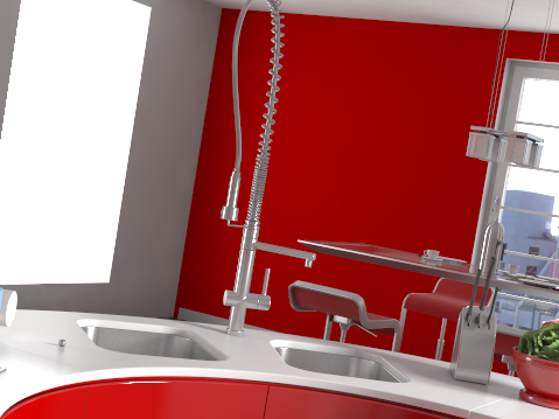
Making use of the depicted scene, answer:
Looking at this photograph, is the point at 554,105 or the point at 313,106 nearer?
the point at 554,105

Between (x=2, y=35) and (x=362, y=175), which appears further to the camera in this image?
(x=362, y=175)

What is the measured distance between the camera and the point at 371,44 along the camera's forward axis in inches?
311

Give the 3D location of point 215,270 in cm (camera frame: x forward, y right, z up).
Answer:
(851, -53, -50)

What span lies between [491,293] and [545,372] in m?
3.95

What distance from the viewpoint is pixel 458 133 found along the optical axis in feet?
24.6

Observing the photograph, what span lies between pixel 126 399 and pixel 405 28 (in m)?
6.00

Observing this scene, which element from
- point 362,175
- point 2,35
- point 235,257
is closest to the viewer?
point 2,35

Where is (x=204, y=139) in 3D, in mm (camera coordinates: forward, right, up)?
(8623, -618, 579)

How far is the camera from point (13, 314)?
7.56ft

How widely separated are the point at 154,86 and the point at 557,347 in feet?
19.4

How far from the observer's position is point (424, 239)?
759 centimetres

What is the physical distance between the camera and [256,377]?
2.33 metres

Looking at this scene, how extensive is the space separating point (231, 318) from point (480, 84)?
506cm

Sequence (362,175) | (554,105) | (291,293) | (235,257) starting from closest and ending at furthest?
(291,293), (554,105), (362,175), (235,257)

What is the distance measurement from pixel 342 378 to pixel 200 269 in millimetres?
6230

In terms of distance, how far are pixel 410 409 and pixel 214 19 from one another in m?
6.58

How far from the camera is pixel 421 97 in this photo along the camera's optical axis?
25.1ft

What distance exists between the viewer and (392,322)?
15.9 feet

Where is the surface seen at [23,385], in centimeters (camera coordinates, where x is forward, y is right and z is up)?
(186, -46, -32)

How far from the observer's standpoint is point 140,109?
7.91 m

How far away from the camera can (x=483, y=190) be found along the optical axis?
7.39 metres

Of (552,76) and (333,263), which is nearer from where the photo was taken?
(552,76)
